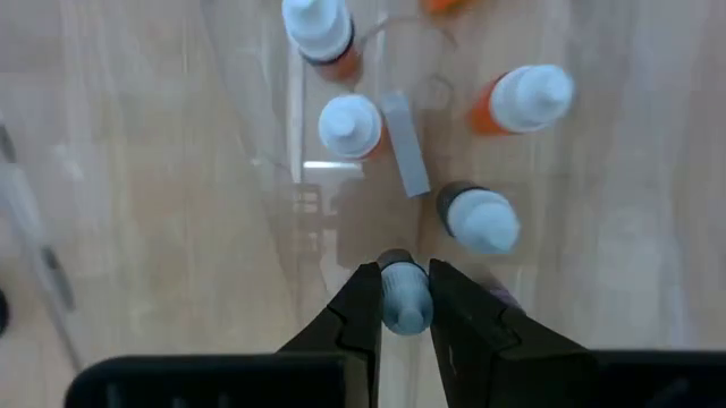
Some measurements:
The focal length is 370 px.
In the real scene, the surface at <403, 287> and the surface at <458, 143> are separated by 6 cm, point to point.
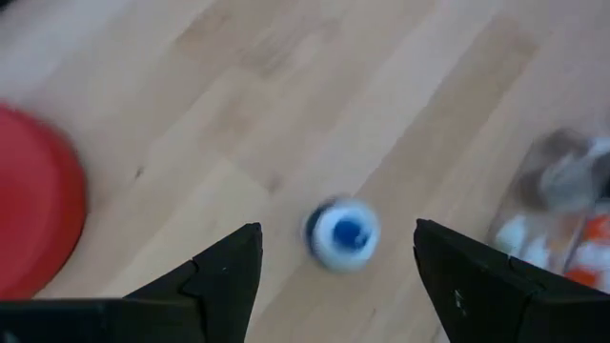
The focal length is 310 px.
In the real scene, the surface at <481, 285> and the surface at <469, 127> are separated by 22 cm, point to point.
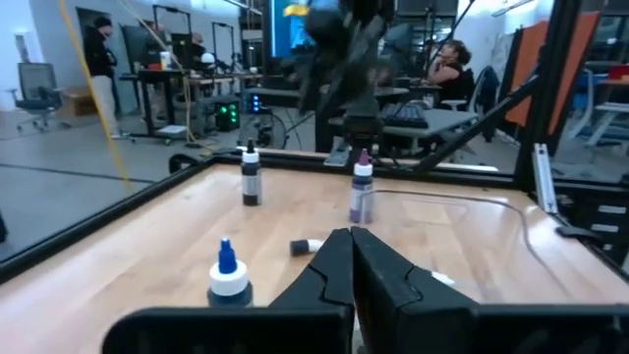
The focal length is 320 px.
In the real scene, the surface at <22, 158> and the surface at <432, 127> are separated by 450 cm, point to point.
